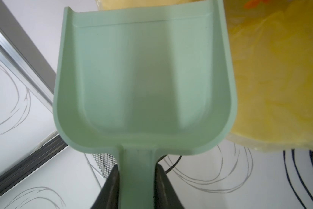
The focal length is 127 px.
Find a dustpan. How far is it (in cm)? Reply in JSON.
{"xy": [142, 76], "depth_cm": 12.6}
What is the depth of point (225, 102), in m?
0.093
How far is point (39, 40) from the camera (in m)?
0.280
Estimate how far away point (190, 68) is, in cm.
12.0
